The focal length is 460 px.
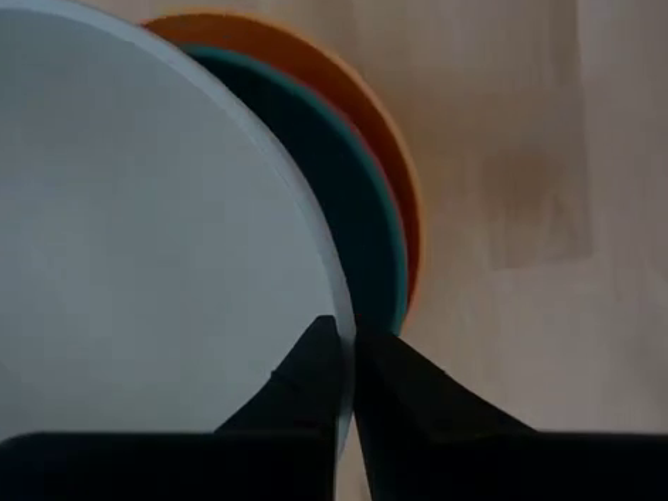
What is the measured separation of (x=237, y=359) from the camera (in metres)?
0.129

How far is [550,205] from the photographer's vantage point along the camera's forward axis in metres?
0.198

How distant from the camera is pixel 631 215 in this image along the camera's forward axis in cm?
19.3

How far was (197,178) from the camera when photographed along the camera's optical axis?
115 mm

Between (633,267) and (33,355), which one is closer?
(33,355)

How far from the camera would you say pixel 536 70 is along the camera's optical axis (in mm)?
185

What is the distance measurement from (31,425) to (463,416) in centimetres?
13.6

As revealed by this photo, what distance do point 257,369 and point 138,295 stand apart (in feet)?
0.142

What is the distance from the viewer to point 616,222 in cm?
19.5

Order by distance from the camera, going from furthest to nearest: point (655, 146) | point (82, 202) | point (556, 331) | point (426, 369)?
point (556, 331) → point (655, 146) → point (82, 202) → point (426, 369)

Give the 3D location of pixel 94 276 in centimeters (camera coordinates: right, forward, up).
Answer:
(-7.3, 13.4, -0.8)

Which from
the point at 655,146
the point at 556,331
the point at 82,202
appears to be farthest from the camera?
the point at 556,331

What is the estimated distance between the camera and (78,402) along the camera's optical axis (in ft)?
0.451

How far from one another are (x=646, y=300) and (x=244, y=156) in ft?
0.602

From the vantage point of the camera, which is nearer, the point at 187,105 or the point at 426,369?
the point at 426,369

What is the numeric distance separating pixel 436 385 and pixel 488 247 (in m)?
0.147

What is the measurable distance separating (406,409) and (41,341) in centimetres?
12.6

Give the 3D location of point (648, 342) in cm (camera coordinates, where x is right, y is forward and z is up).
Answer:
(13.4, 20.6, -4.0)

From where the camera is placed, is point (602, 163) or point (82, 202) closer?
point (82, 202)

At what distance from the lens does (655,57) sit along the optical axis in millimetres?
178

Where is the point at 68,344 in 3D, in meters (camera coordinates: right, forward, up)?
(-0.084, 0.138, -0.030)

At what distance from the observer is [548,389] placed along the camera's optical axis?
219 millimetres

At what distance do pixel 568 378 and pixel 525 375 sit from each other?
0.059ft
